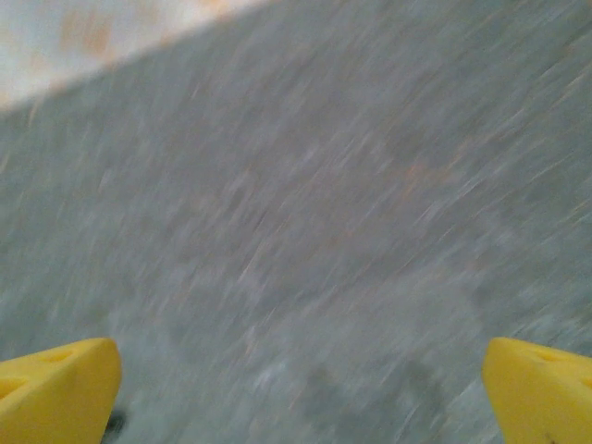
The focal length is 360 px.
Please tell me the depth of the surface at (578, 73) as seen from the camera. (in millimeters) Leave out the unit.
286
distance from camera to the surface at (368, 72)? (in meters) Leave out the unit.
0.33
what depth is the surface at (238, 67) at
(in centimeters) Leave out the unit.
37
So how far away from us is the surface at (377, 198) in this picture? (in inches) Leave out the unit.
11
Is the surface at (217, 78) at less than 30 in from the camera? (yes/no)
Yes.
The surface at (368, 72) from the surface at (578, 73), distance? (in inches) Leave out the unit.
7
